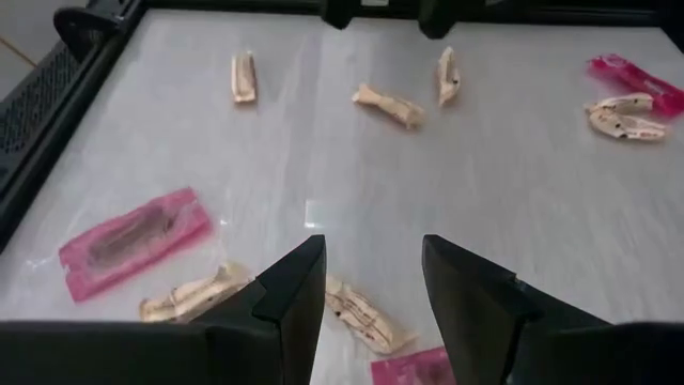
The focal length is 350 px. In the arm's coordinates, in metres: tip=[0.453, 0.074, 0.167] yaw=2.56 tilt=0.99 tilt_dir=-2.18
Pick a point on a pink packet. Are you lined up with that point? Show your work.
Pink packet: pixel (139, 236)
Going straight down, the gripper lands at: (353, 364)
Gap right in the picture ≈ -0.175 m
Gap up in the picture ≈ 0.093 m
Picture right, in the arm's axes = (cos(yaw), sin(yaw)) = (cos(2.56), sin(2.56)) = (-0.836, 0.549)
Picture up, in the arm's axes = (-sin(yaw), cos(yaw)) = (-0.549, -0.836)
Move = gap right × picture right + gap up × picture up = -0.175 × (-0.836, 0.549) + 0.093 × (-0.549, -0.836) = (0.095, -0.174) m
Target = tip + move = (0.453, 0.074) + (0.095, -0.174) = (0.548, -0.100) m
Distance to move = √(0.095² + (-0.174)²) = 0.198 m
Lined up (within 0.02 m)? 0.198 ≥ 0.02, so no
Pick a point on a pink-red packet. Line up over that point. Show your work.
Pink-red packet: pixel (421, 368)
Going straight down, the gripper lands at: (353, 364)
Gap right in the picture ≈ 0.048 m
Gap up in the picture ≈ -0.003 m
Picture right, in the arm's axes = (cos(yaw), sin(yaw)) = (cos(2.56), sin(2.56)) = (-0.836, 0.549)
Picture up, in the arm's axes = (-sin(yaw), cos(yaw)) = (-0.549, -0.836)
Move = gap right × picture right + gap up × picture up = 0.048 × (-0.836, 0.549) + (-0.003) × (-0.549, -0.836) = (-0.038, 0.029) m
Target = tip + move = (0.453, 0.074) + (-0.038, 0.029) = (0.415, 0.103) m
Distance to move = √((-0.038)² + 0.029²) = 0.048 m
Lined up before the move (within 0.02 m)? 0.048 ≥ 0.02, so no
